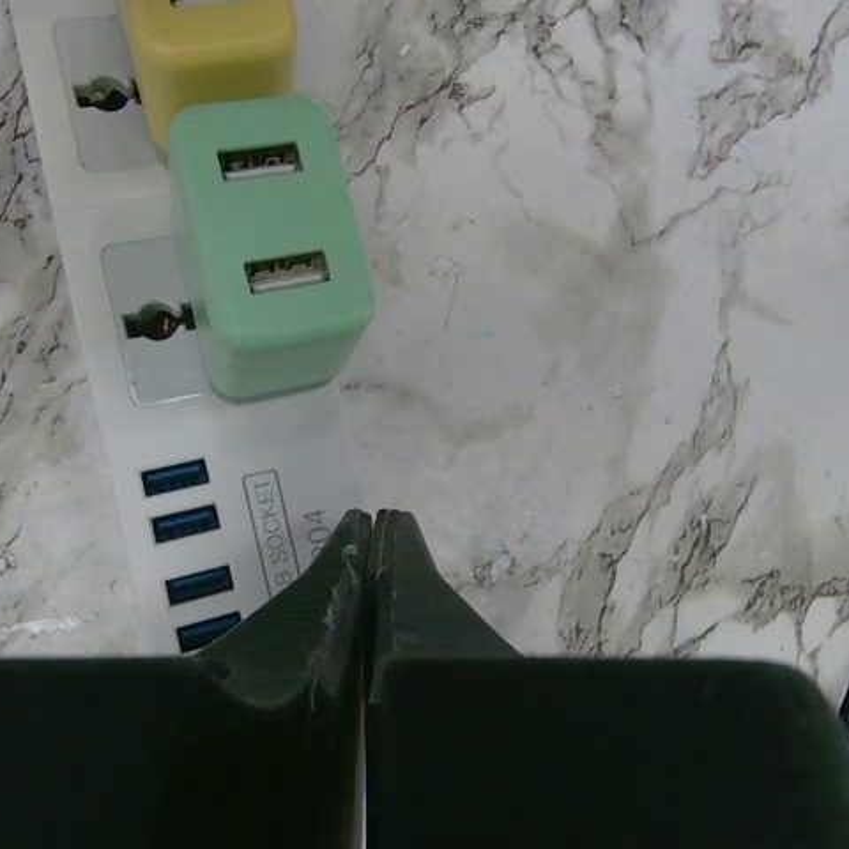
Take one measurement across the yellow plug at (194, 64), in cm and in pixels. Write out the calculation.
Physical size ≈ 2.6 cm
Edge pixels: (134, 79), (297, 41)
Size in pixels = sqrt((297 - 134)^2 + (79 - 41)^2) = 167 px
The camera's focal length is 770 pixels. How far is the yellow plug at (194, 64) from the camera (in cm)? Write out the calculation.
Distance from the camera = focal length * physical size / size in pixels = 770 * 2.6 / 167 = 12.0 cm
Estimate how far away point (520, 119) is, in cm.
21.8
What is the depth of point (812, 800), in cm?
3.0
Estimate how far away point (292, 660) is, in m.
0.077
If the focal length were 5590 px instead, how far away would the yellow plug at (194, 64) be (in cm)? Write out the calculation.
Distance from the camera = focal length * physical size / size in pixels = 5590 * 2.6 / 167 = 87.0 cm
